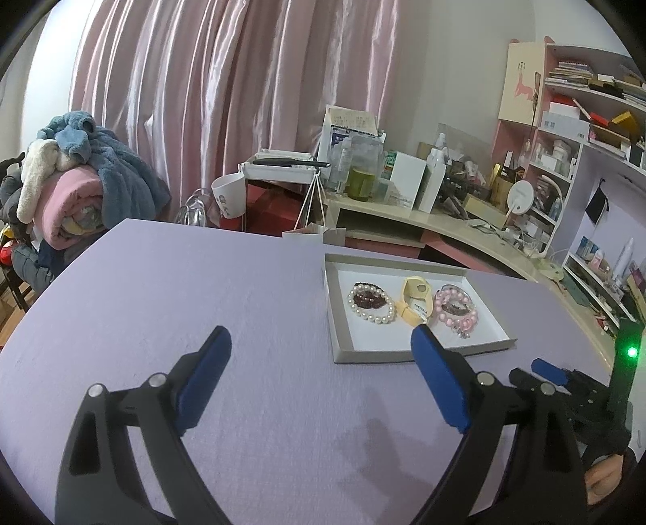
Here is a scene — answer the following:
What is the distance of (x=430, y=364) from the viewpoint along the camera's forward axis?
9.0 cm

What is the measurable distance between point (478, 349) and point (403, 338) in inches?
4.55

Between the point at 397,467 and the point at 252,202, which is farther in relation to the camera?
the point at 252,202

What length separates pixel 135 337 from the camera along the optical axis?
219mm

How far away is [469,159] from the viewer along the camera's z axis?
99.8 centimetres

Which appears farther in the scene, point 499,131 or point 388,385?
point 499,131

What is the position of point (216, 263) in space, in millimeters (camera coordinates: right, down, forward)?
(-168, 0, 369)

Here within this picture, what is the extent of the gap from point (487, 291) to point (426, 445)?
387 millimetres

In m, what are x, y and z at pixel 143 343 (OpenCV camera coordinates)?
(-0.204, 0.091, 0.218)

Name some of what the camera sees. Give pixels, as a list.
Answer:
- tray [339,323]

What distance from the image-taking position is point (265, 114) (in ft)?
2.88

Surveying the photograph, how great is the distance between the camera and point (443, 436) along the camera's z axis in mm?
188

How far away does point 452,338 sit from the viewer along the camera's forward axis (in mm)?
314

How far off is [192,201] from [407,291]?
799 mm

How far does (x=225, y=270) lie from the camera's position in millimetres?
359

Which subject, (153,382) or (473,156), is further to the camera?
(473,156)

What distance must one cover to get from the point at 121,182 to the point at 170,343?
0.76m

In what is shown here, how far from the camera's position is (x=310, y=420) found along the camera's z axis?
0.20 metres
